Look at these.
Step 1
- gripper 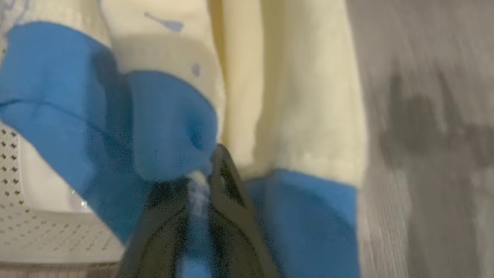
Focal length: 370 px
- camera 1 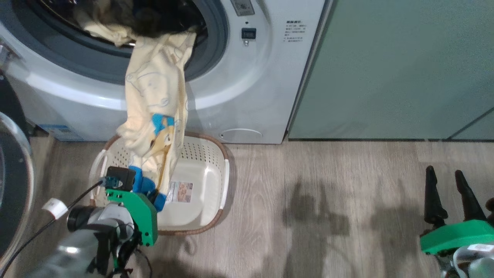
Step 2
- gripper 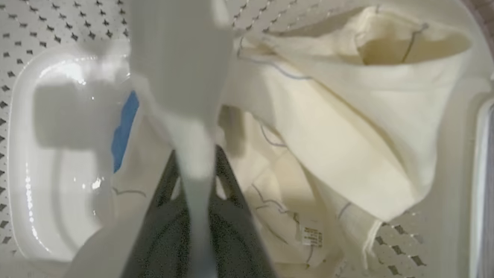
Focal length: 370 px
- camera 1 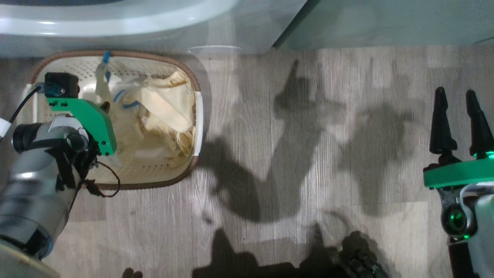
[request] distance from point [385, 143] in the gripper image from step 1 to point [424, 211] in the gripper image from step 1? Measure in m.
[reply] 0.088 m
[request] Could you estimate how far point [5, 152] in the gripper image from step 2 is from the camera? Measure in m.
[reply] 0.248 m
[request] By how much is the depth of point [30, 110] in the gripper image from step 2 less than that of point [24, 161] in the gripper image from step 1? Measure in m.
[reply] 0.112 m
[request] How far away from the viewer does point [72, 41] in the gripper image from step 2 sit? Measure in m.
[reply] 0.231 m
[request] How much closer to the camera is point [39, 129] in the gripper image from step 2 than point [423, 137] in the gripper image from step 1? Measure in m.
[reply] 0.215 m
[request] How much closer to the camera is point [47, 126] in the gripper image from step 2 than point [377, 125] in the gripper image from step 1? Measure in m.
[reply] 0.207 m
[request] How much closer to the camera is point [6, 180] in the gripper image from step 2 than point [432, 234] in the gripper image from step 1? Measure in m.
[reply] 0.212 m
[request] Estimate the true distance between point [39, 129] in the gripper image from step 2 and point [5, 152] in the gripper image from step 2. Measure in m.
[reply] 0.028 m
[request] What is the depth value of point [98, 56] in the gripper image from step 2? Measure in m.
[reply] 0.257 m
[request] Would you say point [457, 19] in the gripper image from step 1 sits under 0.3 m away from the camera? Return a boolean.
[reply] False
